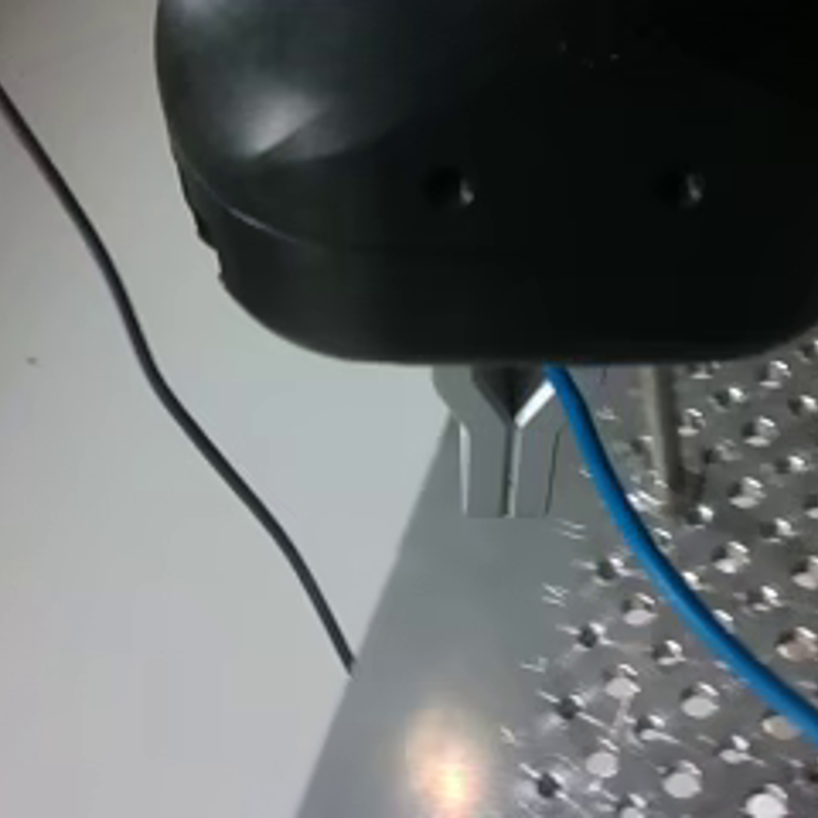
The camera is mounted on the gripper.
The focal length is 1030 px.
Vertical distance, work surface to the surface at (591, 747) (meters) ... 0.00
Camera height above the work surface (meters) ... 0.26
